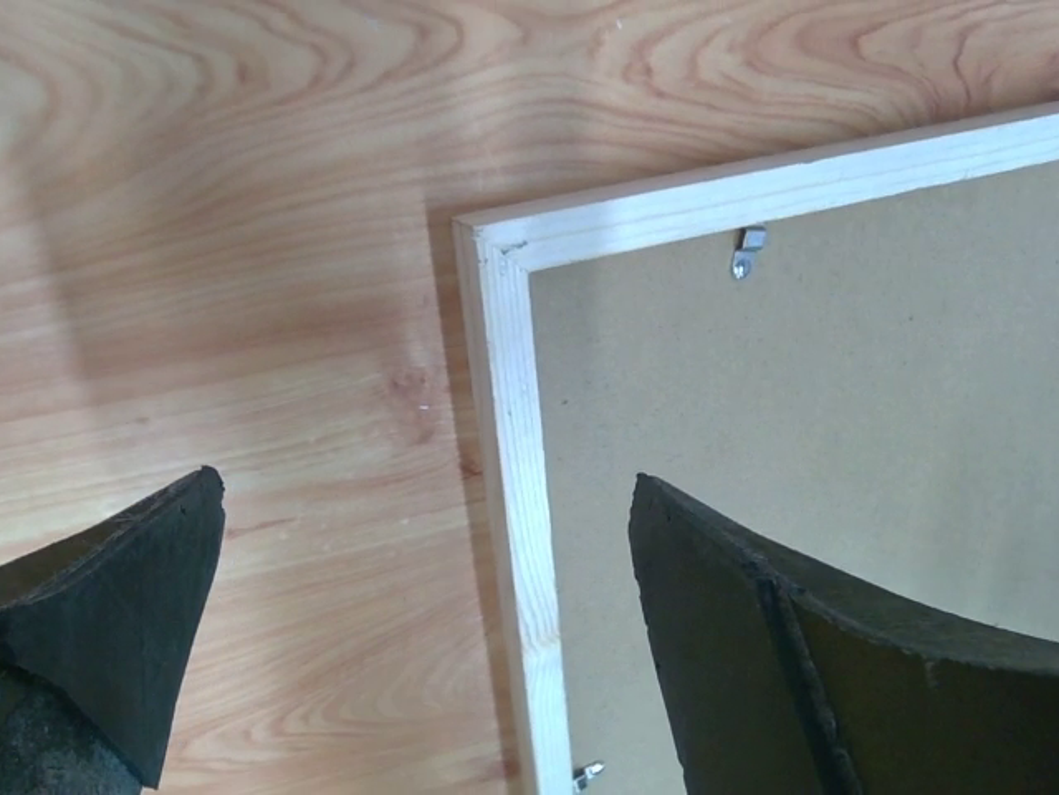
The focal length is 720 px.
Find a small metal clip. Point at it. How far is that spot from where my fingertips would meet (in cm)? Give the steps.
Where the fingertips would meet: at (423, 488), depth ~ 14.9 cm
Small metal clip: at (755, 236), depth ~ 21.4 cm
Forward = object depth - fingertip depth = 21.4 - 14.9 = 6.5 cm
Right of the fingertips ~ 9.9 cm
Down from the fingertips ~ -6.8 cm
Straight-line distance = sqrt(forward**2 + right**2 + down**2) = sqrt(6.5**2 + 9.9**2 + (-6.8)**2) = 13.7 cm
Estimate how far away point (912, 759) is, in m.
0.063
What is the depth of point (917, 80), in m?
0.224
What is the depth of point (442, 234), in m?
0.202
